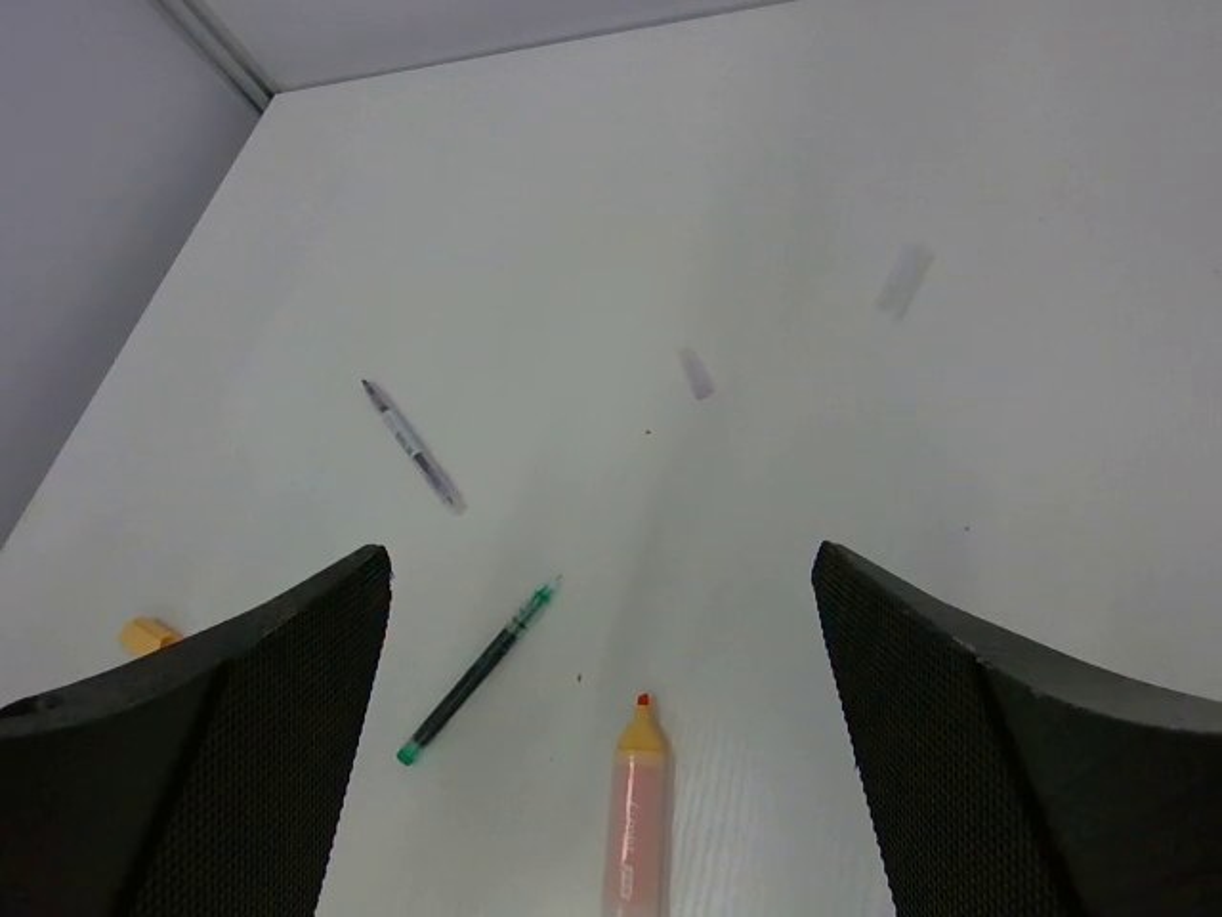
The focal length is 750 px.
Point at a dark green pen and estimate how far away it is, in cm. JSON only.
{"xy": [541, 600], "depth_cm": 39.2}
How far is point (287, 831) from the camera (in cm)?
10.4
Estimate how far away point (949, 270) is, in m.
0.39
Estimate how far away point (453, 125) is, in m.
0.63
